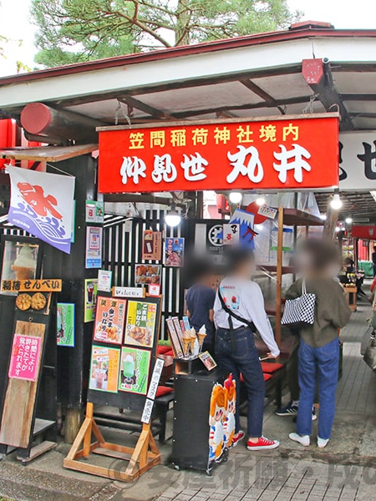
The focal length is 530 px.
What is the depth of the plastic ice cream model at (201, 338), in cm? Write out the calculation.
Edges: (199, 328), (201, 351)
Real span ≈ 25.0 cm
Span in pixels = √((201 − 199)² + (351 − 328)²) = 23 px
Distance from the camera = focal length × real span ÷ span in pixels = 530 × 25.0 ÷ 23 = 576.1 cm
